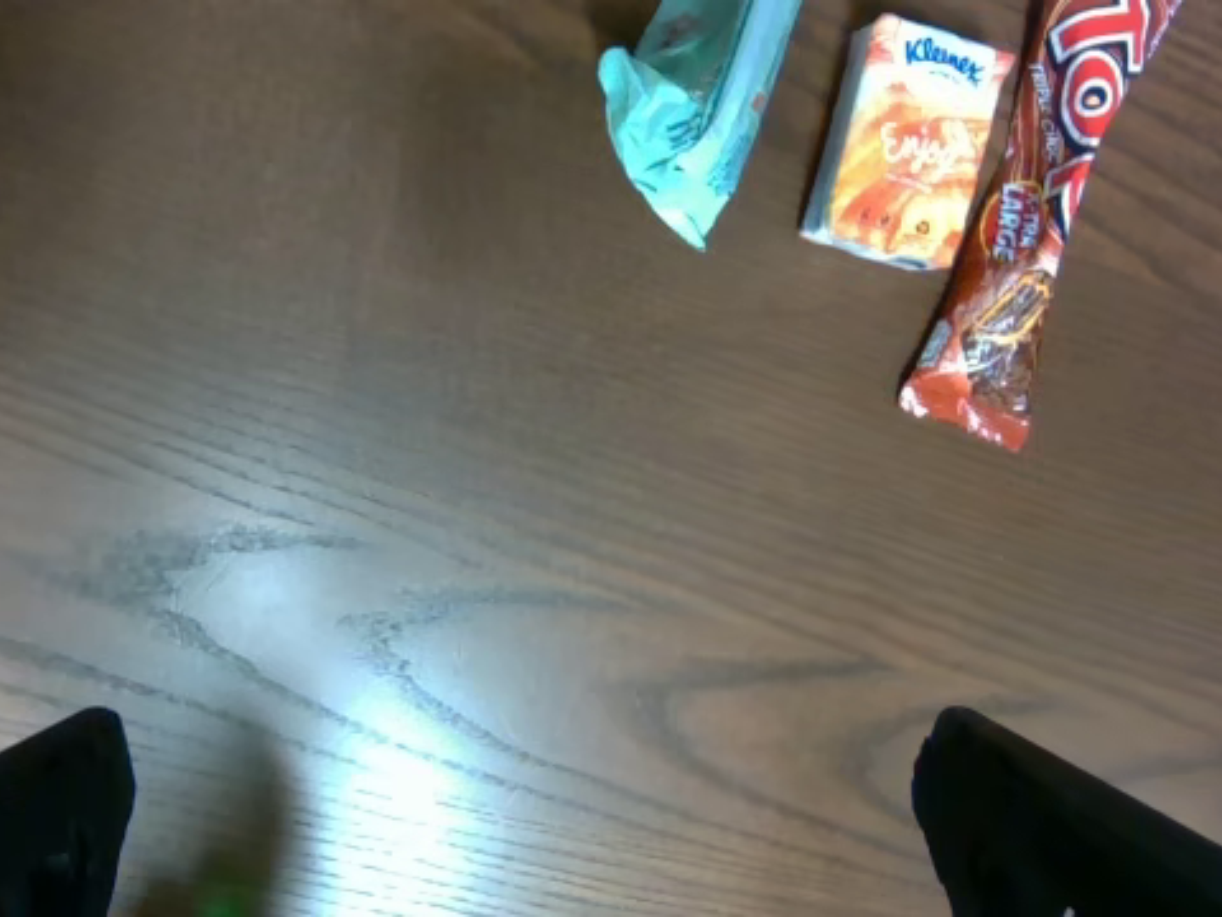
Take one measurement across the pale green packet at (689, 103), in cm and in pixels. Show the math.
True size ≈ 5.6 cm
Edges: (599, 72), (758, 127)
Size in pixels = √((758 − 599)² + (127 − 72)²) = 168 px
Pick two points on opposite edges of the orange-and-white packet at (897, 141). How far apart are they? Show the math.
True size ≈ 5.2 cm
Edges: (834, 122), (978, 166)
Size in pixels = √((978 − 834)² + (166 − 122)²) = 151 px
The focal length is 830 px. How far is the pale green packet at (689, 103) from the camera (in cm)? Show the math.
Distance from the camera = focal length × true size / size in pixels = 830 × 5.6 / 168 = 27.7 cm
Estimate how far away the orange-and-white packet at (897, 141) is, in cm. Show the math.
Distance from the camera = focal length × true size / size in pixels = 830 × 5.2 / 151 = 28.6 cm
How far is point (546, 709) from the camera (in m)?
0.33
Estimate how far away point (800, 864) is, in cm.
35.9
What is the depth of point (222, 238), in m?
0.28
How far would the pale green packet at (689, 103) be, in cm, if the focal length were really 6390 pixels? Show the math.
Distance from the camera = focal length × true size / size in pixels = 6390 × 5.6 / 168 = 213.0 cm
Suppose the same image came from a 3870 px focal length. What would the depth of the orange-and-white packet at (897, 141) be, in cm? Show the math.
Distance from the camera = focal length × true size / size in pixels = 3870 × 5.2 / 151 = 133.3 cm
